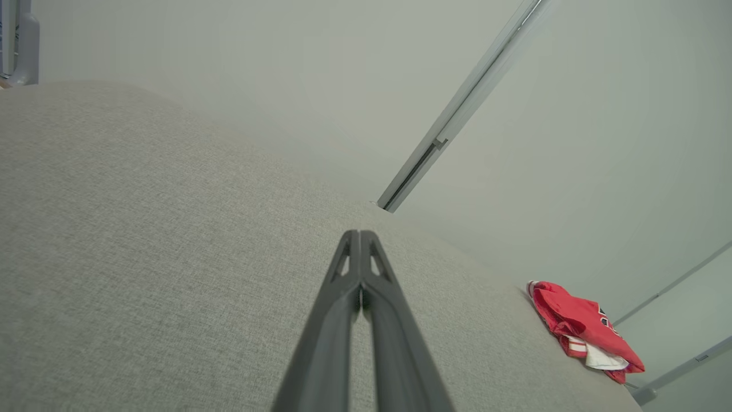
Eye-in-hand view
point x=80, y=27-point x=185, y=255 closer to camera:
point x=185, y=255
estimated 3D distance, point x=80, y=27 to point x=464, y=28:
0.91 metres
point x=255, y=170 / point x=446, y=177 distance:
0.57 metres
